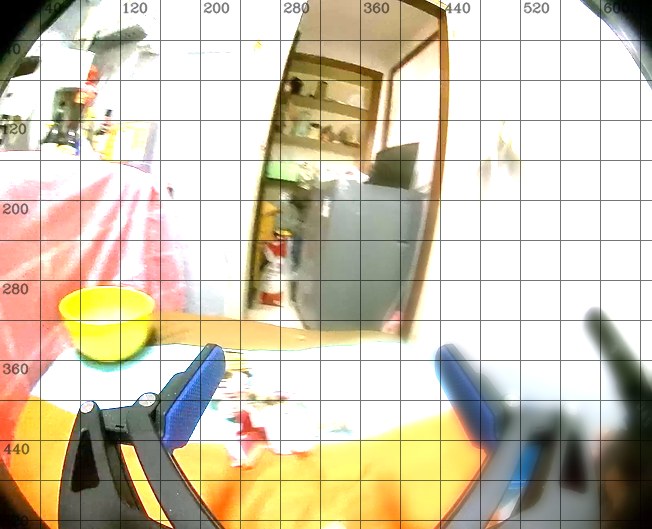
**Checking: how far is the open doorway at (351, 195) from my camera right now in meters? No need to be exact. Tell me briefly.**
1.1 m from the camera.

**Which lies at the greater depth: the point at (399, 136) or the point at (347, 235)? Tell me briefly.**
the point at (399, 136)

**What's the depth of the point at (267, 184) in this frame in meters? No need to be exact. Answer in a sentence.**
I'd say 1.7 m.

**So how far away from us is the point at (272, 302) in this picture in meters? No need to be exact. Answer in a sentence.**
The depth is 1.7 m.

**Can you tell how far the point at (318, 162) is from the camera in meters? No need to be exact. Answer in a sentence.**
That's 1.9 m.

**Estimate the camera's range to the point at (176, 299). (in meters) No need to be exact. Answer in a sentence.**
The camera is 0.6 m from the point at (176, 299).

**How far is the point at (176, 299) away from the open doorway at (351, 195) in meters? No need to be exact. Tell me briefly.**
Roughly 0.8 m in a straight line.

